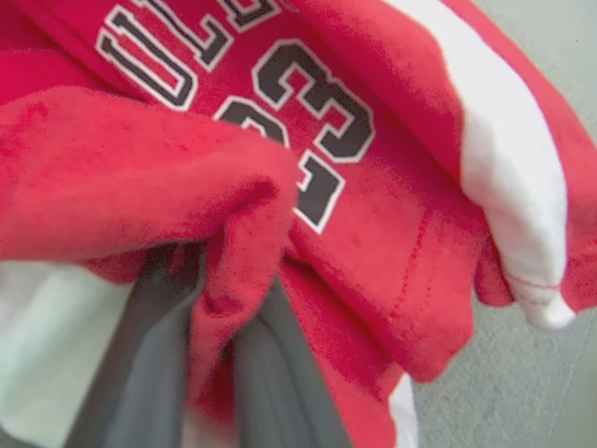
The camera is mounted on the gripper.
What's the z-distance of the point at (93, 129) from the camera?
About 9.6 cm
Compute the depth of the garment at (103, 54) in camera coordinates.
About 10.9 cm
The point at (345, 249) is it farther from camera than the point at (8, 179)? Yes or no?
Yes
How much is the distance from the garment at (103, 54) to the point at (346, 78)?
About 5.5 cm
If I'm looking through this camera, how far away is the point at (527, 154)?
About 12.5 cm
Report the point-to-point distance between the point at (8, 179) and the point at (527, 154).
About 10.8 cm
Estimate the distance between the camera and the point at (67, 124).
About 9.7 cm
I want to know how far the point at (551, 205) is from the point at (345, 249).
About 5.0 cm
